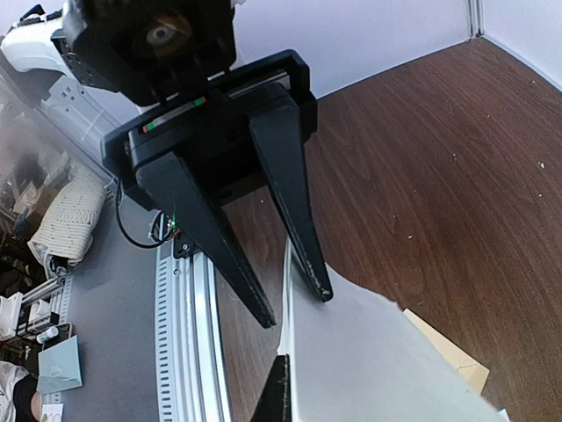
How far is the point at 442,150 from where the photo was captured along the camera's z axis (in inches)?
15.89

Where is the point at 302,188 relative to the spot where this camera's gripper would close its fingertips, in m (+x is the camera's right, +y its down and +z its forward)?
(0.005, -0.062, 0.018)

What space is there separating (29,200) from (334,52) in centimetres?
301.5

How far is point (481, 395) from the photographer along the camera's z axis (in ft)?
0.729

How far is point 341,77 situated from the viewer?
61.6 cm

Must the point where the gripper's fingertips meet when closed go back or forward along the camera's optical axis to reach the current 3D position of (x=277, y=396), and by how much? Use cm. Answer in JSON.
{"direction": "back", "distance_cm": 2.6}

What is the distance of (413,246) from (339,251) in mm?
97

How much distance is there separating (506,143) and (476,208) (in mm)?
133

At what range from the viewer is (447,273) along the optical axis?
0.312 metres

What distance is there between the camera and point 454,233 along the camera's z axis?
333mm

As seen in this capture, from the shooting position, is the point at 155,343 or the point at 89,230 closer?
the point at 155,343

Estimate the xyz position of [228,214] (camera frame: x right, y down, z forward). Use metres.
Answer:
(-0.098, 0.009, 0.511)

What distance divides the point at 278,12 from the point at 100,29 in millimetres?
548

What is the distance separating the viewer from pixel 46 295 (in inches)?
25.01

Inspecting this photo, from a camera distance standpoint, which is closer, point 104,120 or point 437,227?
point 437,227

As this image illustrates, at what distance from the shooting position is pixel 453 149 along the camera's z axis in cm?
39.6

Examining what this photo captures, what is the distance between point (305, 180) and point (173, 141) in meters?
0.054

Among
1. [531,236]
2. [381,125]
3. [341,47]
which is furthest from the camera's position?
[341,47]

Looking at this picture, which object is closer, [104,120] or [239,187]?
[239,187]

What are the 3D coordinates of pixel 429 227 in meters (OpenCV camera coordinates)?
(0.186, 0.023, 0.353)

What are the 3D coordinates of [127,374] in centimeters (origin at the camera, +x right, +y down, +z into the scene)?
(-26.8, 28.2, 40.4)

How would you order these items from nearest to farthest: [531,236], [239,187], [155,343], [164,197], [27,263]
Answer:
[164,197] → [239,187] → [531,236] → [155,343] → [27,263]

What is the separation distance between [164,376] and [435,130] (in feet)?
1.883

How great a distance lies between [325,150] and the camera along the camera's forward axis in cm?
49.8

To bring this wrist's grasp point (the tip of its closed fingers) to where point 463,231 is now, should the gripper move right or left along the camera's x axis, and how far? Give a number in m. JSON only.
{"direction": "right", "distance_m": 0.222}

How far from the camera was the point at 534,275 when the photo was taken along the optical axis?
25.9 centimetres

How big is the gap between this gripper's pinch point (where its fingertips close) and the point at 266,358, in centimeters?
28.8
